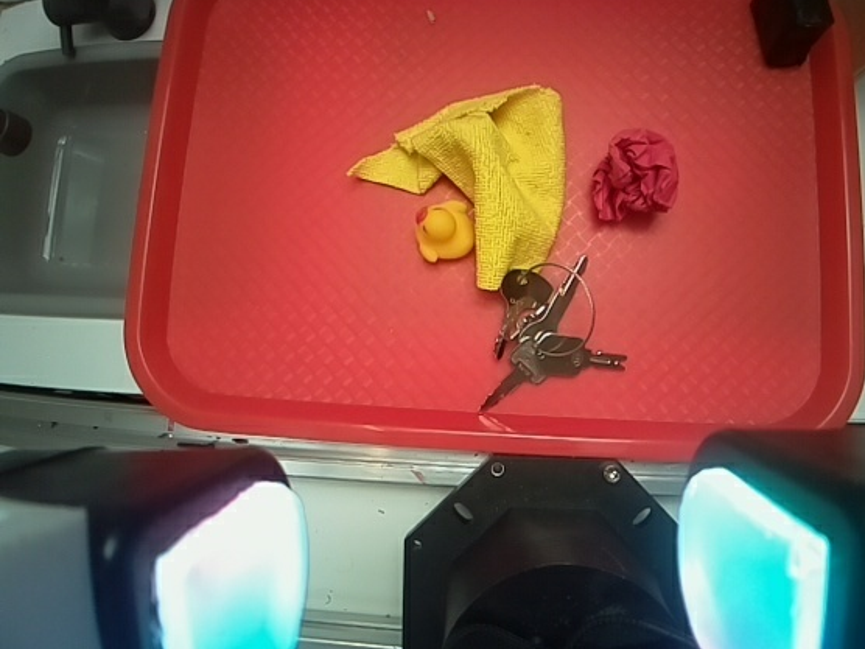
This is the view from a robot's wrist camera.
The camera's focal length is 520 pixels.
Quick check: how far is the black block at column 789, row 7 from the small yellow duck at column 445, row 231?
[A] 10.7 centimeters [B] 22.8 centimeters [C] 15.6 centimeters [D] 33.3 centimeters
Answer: B
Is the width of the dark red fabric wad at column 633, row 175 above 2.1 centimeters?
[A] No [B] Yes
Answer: B
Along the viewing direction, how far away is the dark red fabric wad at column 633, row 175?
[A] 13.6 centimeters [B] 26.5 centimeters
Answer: B
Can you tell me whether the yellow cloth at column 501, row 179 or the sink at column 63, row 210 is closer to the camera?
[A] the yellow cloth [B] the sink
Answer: A
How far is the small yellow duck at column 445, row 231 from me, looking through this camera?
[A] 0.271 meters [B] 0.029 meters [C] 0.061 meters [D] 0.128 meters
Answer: A
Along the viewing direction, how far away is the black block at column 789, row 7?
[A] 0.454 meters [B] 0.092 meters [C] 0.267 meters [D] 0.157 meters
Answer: C
